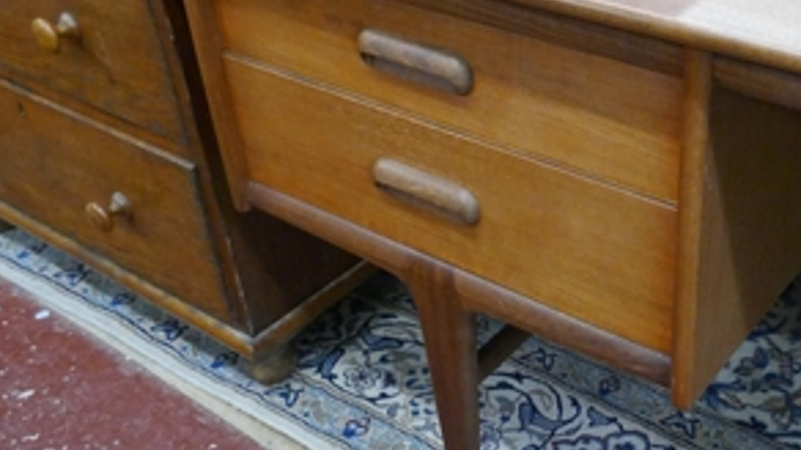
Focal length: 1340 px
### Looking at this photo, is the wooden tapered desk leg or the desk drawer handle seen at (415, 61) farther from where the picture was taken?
wooden tapered desk leg

